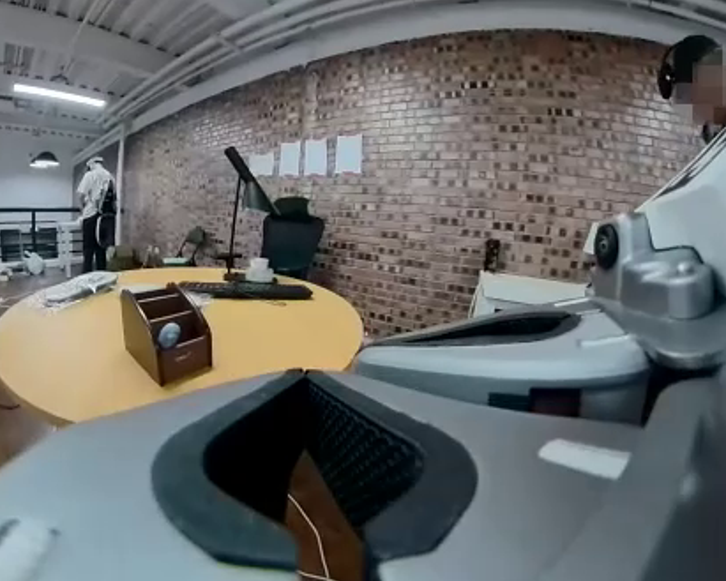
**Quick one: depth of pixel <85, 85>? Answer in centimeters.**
188.0 cm

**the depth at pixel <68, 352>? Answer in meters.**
0.311 m

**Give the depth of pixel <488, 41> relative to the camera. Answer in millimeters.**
1349 mm

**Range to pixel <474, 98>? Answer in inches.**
58.9 in

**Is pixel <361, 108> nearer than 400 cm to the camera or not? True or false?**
true

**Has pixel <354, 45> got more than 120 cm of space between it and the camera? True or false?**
true

